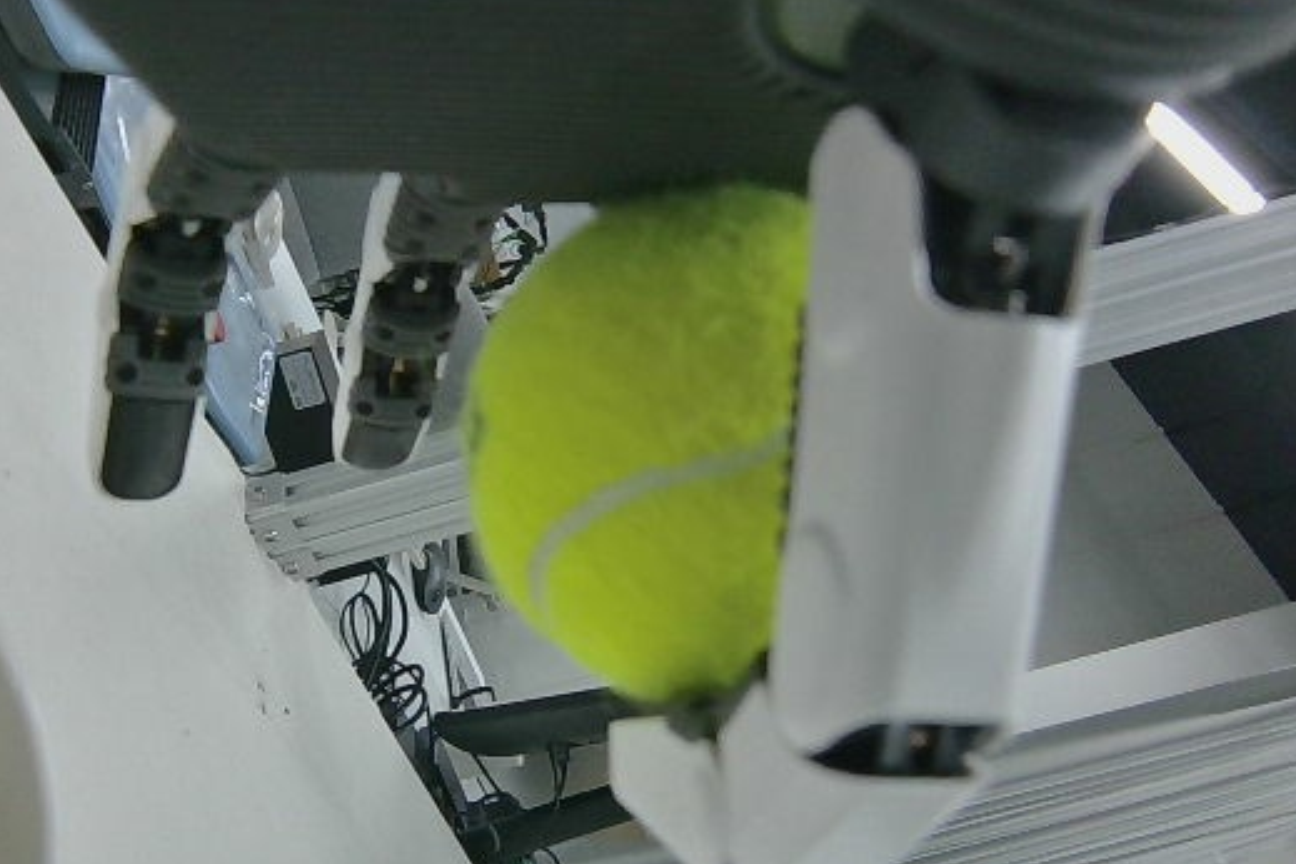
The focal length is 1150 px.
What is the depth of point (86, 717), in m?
0.45
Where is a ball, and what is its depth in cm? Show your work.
Position in the image: (650, 455)
Edges: (604, 682), (648, 200)
Span in pixels = √((648 − 604)² + (682 − 200)²) = 484 px
Actual span ≈ 4.7 cm
Depth = focal length × actual span ÷ span in pixels = 1150 × 4.7 ÷ 484 = 11.2 cm
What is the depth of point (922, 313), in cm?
7.3
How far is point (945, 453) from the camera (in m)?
0.07
